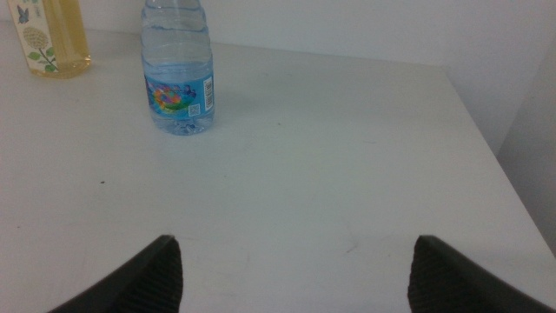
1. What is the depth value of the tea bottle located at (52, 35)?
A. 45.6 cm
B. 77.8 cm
A.
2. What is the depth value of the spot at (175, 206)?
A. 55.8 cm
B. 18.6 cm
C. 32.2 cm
C.
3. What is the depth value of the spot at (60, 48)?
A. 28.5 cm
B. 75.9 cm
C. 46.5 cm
C.
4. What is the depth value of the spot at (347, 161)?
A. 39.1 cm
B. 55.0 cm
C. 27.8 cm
A.
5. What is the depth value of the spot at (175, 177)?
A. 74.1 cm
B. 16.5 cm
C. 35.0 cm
C.
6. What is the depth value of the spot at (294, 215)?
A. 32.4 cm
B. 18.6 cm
A.
